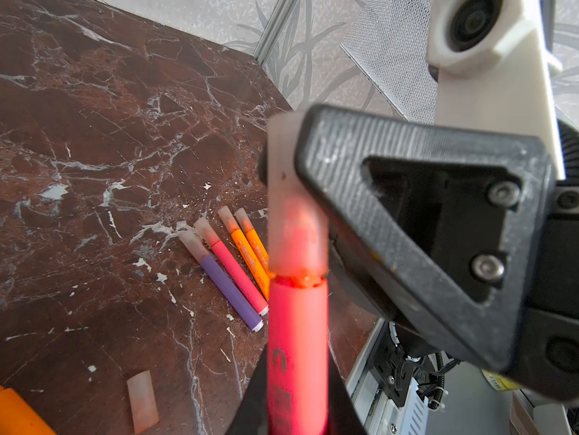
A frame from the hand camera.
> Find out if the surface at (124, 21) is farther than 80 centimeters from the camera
No
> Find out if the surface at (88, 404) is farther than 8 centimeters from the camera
Yes
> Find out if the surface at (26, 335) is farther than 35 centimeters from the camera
No
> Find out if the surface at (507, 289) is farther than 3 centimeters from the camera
Yes
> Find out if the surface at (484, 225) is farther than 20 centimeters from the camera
No
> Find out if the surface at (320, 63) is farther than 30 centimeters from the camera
Yes
